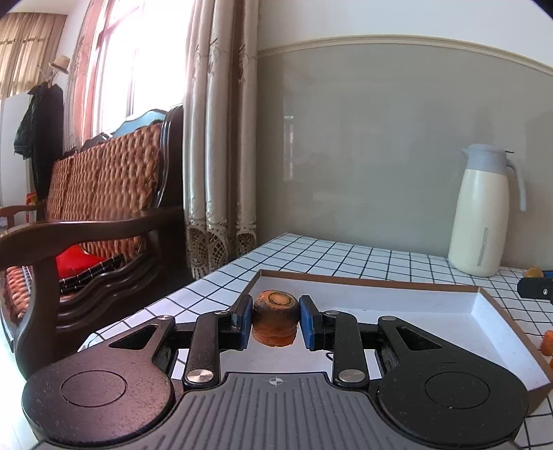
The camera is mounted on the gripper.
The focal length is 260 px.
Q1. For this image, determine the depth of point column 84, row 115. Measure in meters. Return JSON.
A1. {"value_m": 1.24}

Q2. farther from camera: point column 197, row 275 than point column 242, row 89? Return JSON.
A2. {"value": true}

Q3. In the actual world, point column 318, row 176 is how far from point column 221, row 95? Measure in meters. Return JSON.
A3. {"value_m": 0.33}

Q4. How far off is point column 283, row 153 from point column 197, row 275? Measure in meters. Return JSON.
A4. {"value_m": 0.42}

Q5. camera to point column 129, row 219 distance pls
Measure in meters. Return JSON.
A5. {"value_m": 0.57}

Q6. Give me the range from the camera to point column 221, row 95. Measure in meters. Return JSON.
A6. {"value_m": 0.58}

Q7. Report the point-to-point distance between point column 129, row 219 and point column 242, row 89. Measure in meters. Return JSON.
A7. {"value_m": 0.44}

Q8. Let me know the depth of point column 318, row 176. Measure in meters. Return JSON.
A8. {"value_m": 0.65}

